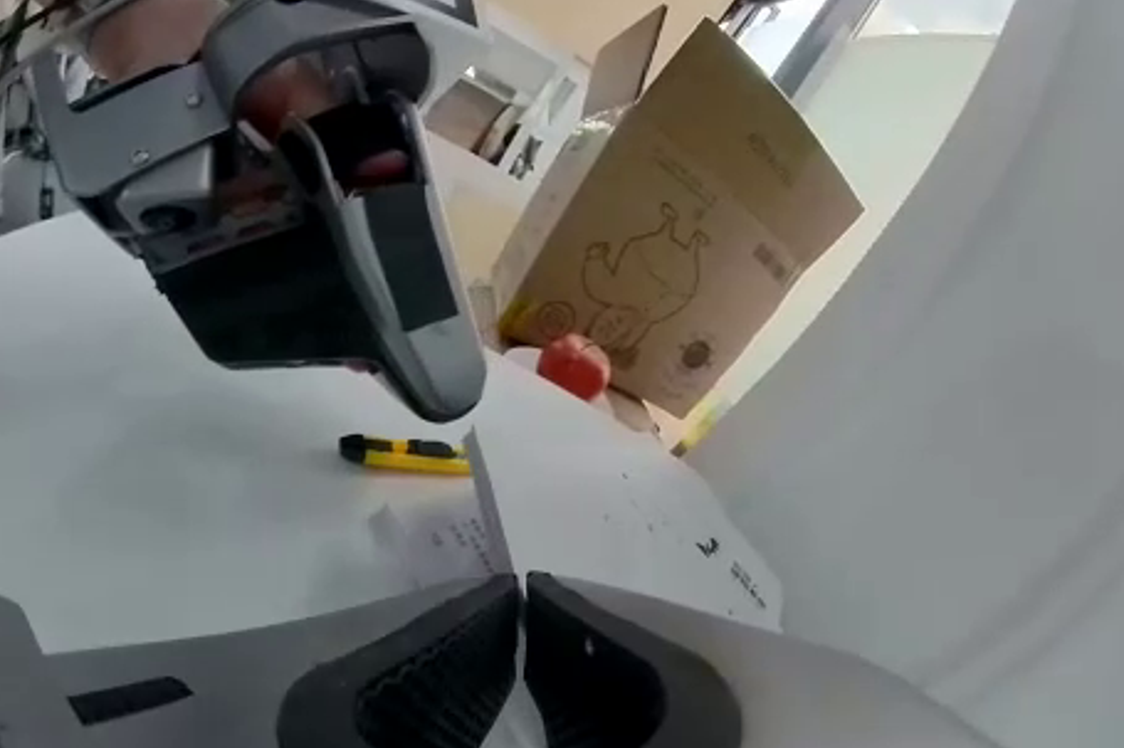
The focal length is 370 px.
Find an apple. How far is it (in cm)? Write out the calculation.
Location: (569, 366)
Endpoints: (545, 348), (609, 380)
Size in pixels = √((609 − 545)² + (380 − 348)²) = 72 px
Real size ≈ 7.4 cm
Distance = focal length × real size / size in pixels = 370 × 7.4 / 72 = 38.0 cm
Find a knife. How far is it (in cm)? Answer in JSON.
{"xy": [406, 455], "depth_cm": 16.1}
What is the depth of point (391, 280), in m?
0.101
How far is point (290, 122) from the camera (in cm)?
8.4
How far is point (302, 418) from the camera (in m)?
0.153
